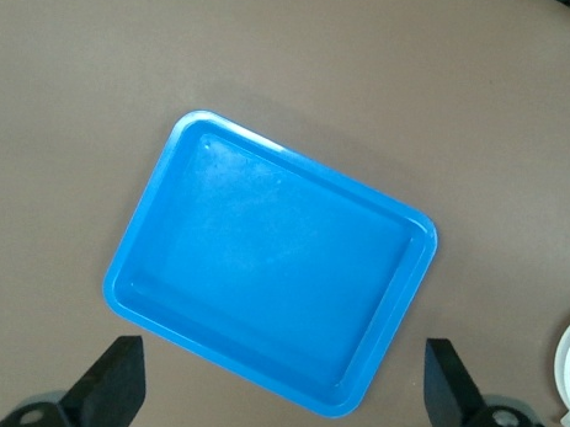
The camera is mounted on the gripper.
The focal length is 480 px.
side offset from the gripper to the blue tray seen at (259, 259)	Left 2.3 inches.
fingers to the blue tray forward along the gripper's pointing direction	16.3 inches.
